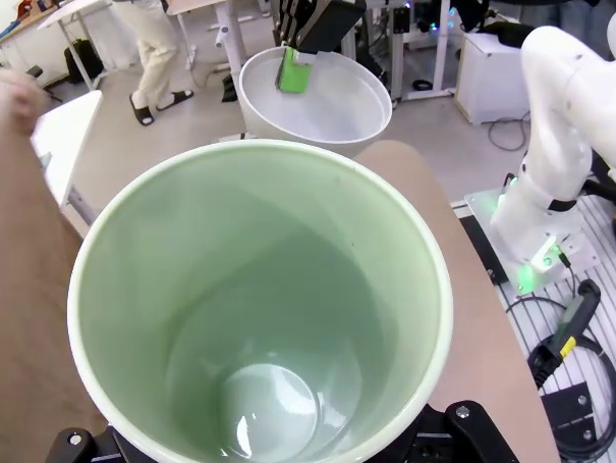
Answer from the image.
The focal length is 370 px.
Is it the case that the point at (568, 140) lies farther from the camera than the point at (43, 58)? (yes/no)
No.

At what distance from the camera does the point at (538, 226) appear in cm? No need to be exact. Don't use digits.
Fifty-four centimetres.

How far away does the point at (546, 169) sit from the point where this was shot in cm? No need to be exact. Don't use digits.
Forty-seven centimetres.

